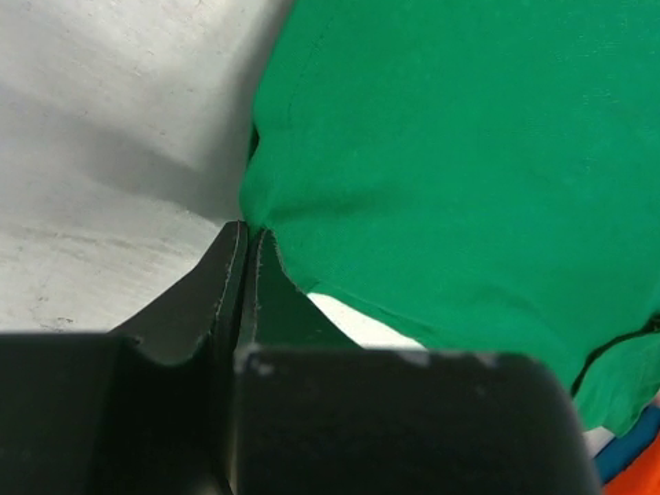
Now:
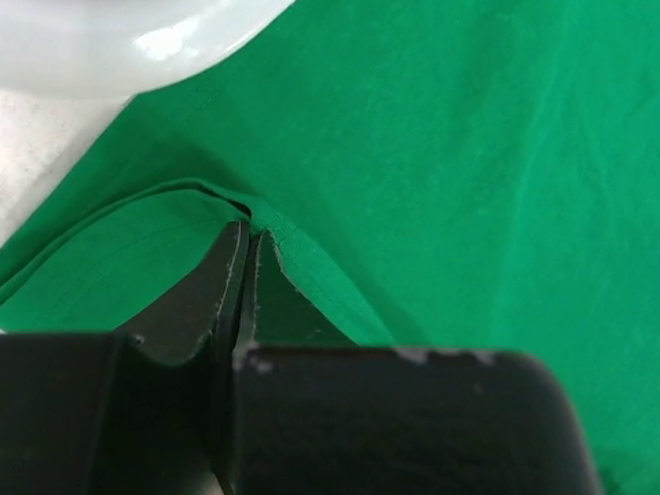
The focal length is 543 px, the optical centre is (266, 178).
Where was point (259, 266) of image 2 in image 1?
on the gripper
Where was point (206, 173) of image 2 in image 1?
moved
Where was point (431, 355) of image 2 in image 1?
on the gripper
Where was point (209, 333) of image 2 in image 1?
on the gripper
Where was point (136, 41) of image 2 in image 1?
moved
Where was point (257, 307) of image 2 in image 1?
on the gripper
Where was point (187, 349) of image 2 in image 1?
on the gripper
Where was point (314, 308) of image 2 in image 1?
on the gripper
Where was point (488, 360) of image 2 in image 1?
on the gripper
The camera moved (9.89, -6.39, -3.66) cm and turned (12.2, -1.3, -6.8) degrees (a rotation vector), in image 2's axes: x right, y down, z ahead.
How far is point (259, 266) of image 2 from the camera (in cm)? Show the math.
Match in image 1: it moves with the camera, so can't triangulate
Estimated depth ≈ 11.1 cm
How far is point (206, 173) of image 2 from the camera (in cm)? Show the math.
Match in image 1: it moved, so can't triangulate
Estimated depth ≈ 20.2 cm
